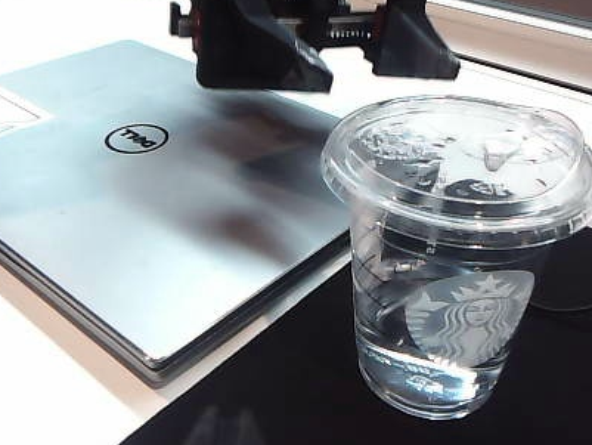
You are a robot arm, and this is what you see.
What's the spatial distance between the cup near (455, 253) and the laptop near (109, 209) in inches?
8.4 inches
How much distance separates the camera from the cup near (455, 253) in inches?
8.6 inches
Give me the range from the camera to the spot at (132, 51). [inches]
22.0 inches
please estimate depth for the laptop near (109, 209)
[inches]
14.4 inches
Is the spot at (318, 352) less than 27 inches away from where the picture was taken? Reply YES or NO.
YES
